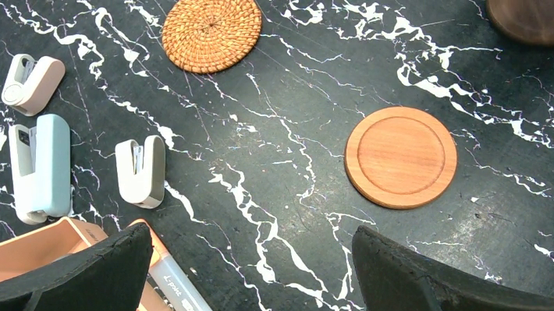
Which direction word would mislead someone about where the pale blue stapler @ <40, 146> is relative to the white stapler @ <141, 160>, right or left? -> Right.
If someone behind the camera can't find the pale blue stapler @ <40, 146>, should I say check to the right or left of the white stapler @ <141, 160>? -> Left.
